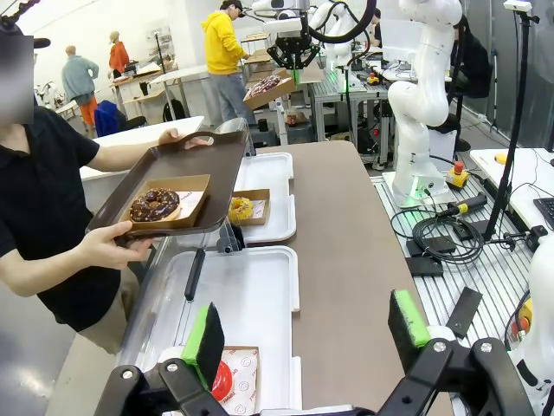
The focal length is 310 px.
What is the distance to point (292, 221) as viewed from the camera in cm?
77.2

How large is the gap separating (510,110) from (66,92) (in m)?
5.594

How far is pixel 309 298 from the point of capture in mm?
613

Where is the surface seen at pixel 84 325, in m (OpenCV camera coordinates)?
(-0.561, 0.330, 0.757)

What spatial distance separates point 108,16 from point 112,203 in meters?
4.867

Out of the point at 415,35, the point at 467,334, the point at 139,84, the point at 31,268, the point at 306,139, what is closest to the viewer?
the point at 31,268

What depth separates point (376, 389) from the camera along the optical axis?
0.441 m

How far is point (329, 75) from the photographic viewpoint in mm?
2954

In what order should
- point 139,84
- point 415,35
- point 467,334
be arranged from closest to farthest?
point 467,334 < point 415,35 < point 139,84

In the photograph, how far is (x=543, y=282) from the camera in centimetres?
31.5

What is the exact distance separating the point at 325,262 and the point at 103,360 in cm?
147.3

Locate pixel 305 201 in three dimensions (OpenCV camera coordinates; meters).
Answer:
(0.082, -0.031, 0.885)

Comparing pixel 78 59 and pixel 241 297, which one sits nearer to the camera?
pixel 241 297

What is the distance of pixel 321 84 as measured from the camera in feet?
9.093

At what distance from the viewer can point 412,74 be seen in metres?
2.264

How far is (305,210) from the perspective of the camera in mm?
849

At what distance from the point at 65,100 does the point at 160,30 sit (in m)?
1.939

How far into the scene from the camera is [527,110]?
2619mm

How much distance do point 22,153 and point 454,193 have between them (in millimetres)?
1318

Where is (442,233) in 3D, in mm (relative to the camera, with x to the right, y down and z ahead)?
(527, 67, 897)

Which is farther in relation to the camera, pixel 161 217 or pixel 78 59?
pixel 78 59

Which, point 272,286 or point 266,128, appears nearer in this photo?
point 272,286

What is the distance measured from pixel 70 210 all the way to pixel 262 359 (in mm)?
541
